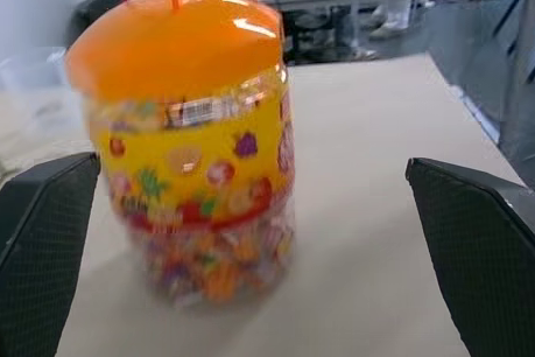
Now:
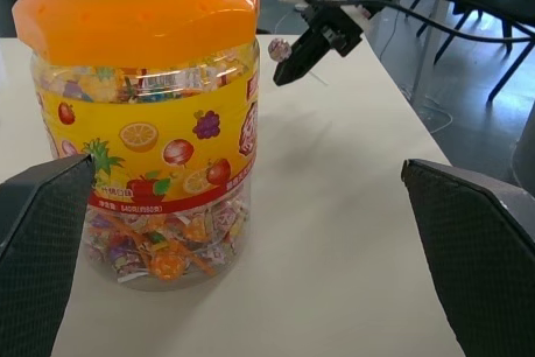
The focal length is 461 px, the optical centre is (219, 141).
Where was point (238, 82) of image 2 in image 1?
[270, 104]
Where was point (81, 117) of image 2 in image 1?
[129, 148]
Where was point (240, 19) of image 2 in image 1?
[265, 47]
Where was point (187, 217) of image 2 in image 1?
[234, 237]
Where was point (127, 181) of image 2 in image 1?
[176, 205]
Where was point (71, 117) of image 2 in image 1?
[121, 149]
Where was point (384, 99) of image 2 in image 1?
[449, 119]
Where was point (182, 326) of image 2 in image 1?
[231, 347]
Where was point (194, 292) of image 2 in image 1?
[244, 314]
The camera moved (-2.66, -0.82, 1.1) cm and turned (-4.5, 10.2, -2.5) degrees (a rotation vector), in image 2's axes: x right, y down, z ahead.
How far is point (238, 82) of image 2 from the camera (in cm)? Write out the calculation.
In image 1: (270, 104)
Lens distortion: small
With the camera's turn undone = (270, 104) rotated by (4.5, -10.2, 2.5) degrees = (190, 68)
Parallax in x = 190 − 238 = -48 px
Pixels from centre = 190 − 219 = -29 px
Depth = (focal length × move right − pixels from centre × move ahead) ÷ parallax = (461 × (-2.66) − (-29) × 1.1) ÷ (-48) = (-1226.26 − (-31.9)) ÷ (-48) = -1194.36 ÷ (-48) = 24.9 cm
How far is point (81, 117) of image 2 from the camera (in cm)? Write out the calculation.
In image 1: (129, 148)
Lens distortion: small
With the camera's turn undone = (129, 148) rotated by (4.5, -10.2, 2.5) degrees = (40, 105)
Parallax in x = 40 − 81 = -41 px
Pixels from centre = 40 − 219 = -179 px
Depth = (focal length × move right − pixels from centre × move ahead) ÷ parallax = (461 × (-2.66) − (-179) × 1.1) ÷ (-41) = (-1226.26 − (-196.9)) ÷ (-41) = -1029.36 ÷ (-41) = 25.1 cm
